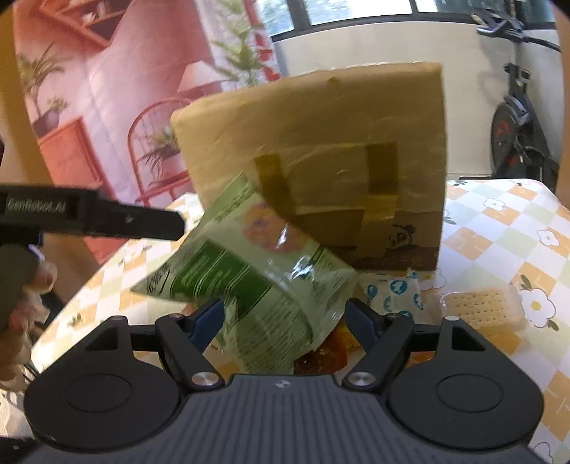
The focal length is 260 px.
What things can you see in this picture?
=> There is a brown box, a large green package, a few smaller packets, a flowered table covering, a black gripper, and plants, a lamp, a chair and a bike in the background.
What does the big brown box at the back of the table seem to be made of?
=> It seems to be made of cardboard.
How far is the small blue-and-white packet at (395, 292) from me, looking through this camera? Answer in cm. Roughly is fine.
=> 23 centimeters
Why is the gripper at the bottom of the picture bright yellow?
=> It's black, not yellow.
